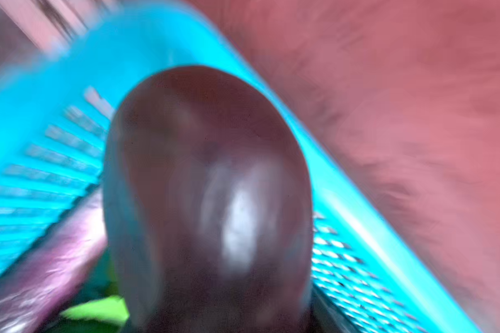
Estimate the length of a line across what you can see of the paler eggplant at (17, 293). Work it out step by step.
True size ≈ 3.7 cm
Opposite edges: (0, 277), (46, 319)
Size in the image = sqrt((46 - 0)^2 + (319 - 277)^2) = 62 px
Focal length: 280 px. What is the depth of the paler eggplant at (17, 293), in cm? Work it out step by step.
Distance from the camera = focal length * true size / size in the image = 280 * 3.7 / 62 = 16.7 cm
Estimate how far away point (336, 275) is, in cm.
17.6
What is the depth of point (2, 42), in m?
0.21
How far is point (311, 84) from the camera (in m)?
0.12
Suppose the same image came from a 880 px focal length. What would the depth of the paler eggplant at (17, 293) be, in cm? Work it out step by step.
Distance from the camera = focal length * true size / size in the image = 880 * 3.7 / 62 = 52.5 cm
